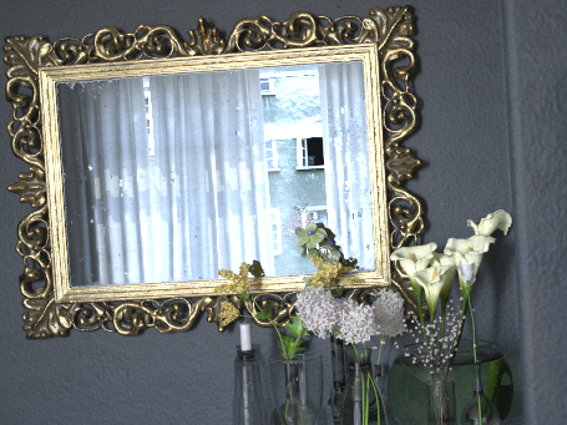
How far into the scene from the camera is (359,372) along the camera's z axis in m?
2.45

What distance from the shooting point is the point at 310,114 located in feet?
9.05

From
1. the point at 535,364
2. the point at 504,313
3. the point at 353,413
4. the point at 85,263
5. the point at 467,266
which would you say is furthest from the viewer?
the point at 85,263

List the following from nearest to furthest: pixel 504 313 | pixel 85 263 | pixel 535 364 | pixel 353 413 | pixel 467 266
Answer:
1. pixel 535 364
2. pixel 467 266
3. pixel 353 413
4. pixel 504 313
5. pixel 85 263

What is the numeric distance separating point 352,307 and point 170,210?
64 cm

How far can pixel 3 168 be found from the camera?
2.96 m

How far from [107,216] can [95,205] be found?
43 millimetres

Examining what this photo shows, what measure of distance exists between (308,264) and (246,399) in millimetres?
376

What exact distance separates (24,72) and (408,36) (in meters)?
0.98

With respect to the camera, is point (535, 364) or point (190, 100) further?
point (190, 100)

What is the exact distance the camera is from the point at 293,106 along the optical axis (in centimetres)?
277

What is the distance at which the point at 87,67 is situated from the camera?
2871 mm

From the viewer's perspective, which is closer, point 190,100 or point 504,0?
point 504,0

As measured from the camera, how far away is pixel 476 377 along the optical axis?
7.66 feet

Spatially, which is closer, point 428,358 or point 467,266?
point 467,266

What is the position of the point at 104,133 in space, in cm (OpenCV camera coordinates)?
(-45, -20, 287)

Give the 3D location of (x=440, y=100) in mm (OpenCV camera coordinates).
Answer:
(386, -276, 2711)

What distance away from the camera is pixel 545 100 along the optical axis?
1.58 metres

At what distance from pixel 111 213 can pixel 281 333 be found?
0.52 meters

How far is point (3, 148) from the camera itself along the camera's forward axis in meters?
2.96

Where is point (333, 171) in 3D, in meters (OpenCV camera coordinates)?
(0.12, -0.10, 2.75)

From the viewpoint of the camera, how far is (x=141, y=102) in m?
2.85

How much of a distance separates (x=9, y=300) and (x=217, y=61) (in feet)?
2.71
